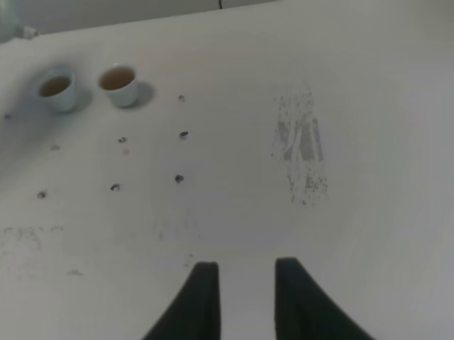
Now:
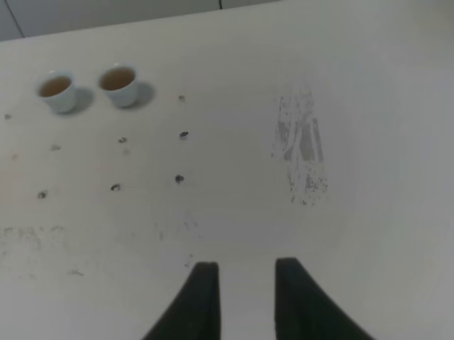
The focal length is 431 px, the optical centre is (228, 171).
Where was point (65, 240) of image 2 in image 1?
[64, 240]
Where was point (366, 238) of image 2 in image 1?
[366, 238]
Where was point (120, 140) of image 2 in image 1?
[119, 140]
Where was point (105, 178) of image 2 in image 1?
[104, 178]
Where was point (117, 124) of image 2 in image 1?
[117, 123]
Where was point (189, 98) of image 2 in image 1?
[189, 98]
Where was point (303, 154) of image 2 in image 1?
[302, 154]
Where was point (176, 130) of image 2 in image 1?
[176, 130]
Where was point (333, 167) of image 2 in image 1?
[333, 167]
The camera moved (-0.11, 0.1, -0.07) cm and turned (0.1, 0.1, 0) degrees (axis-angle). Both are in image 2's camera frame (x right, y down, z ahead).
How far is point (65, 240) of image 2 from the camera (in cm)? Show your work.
Same point in image 1: (64, 240)
Lens distortion: small
With the camera's turn undone = (64, 240) rotated by (-0.1, -0.1, 0) degrees = (63, 241)
Disparity in x = 63 - 65 = -2 px, too small to triangulate
Depth by eye ≈ 45.4 cm
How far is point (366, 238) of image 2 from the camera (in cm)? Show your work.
Same point in image 1: (366, 238)
Lens distortion: small
With the camera's turn undone = (366, 238) rotated by (-0.1, -0.1, 0) degrees = (365, 239)
Disparity in x = 365 - 366 = -1 px, too small to triangulate
Depth by eye ≈ 41.1 cm
